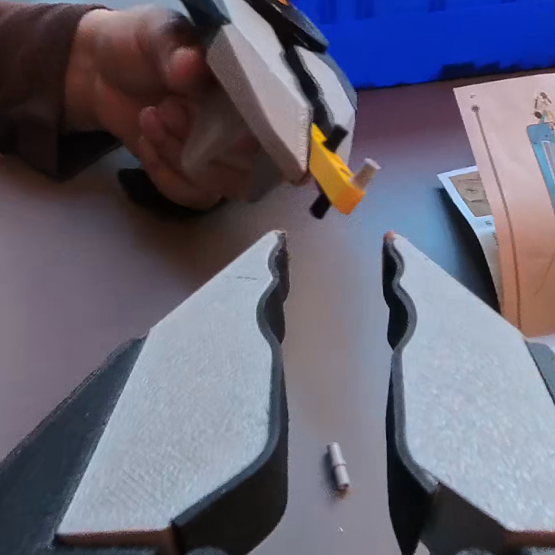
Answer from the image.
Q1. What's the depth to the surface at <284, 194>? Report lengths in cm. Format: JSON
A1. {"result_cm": 29.9}

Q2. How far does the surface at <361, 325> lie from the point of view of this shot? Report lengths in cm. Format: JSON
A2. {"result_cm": 22.8}

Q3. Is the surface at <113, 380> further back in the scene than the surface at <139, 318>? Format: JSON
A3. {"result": false}

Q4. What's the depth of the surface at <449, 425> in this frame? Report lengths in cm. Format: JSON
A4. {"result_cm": 7.4}

